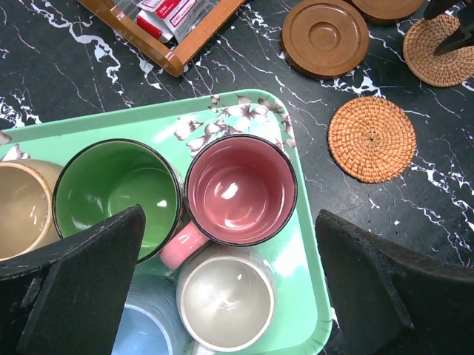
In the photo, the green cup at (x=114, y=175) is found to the left of the gripper.
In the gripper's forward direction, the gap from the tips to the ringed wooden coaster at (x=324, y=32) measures thirty centimetres.
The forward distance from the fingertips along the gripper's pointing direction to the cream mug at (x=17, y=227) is seven centimetres.
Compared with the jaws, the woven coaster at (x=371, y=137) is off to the right.
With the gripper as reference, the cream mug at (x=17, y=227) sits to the left.
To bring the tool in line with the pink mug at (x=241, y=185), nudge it right.
